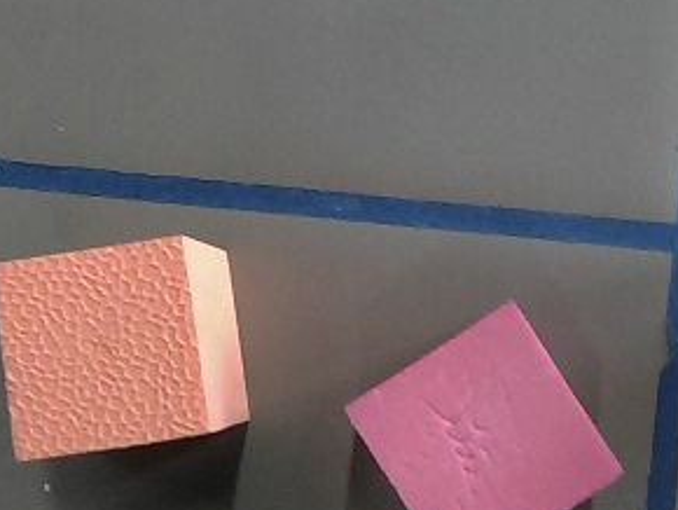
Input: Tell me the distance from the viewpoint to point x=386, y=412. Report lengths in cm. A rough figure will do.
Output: 32cm
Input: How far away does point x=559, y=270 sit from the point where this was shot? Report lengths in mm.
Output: 370mm
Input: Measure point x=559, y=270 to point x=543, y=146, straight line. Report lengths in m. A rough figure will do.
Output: 0.04m
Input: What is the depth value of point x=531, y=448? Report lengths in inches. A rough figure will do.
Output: 12in
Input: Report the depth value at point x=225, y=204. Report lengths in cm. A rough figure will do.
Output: 38cm
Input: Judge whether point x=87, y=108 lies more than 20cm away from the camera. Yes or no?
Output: yes
